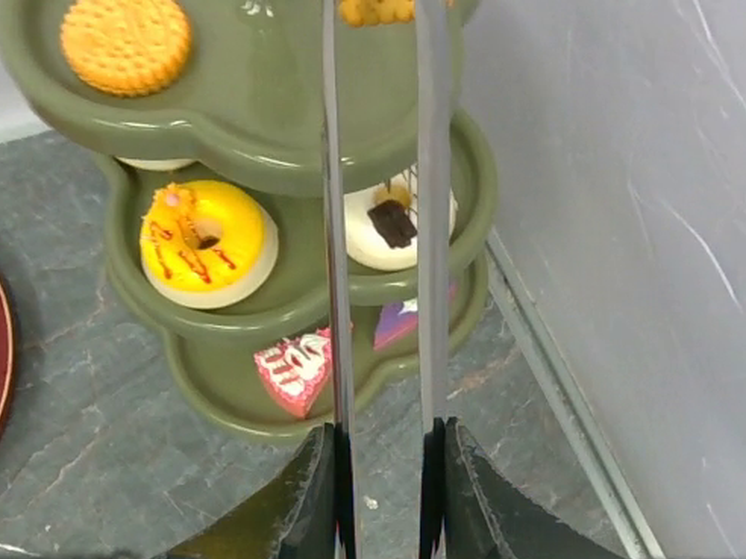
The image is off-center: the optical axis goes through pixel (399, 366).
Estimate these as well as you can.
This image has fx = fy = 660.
Prompt: Estimate the camera-relative 3D coordinates of the yellow-iced donut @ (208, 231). Units: cm. Axes: x right, y down, z forward.
Response: [-9.9, -7.0, 33.9]

Prompt: Could you estimate the x, y, z coordinates of the orange toy pastry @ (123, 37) relative to the camera? I'd like them in cm, and the axes are x right, y down, z forward.
Response: [-10.5, -12.5, 24.6]

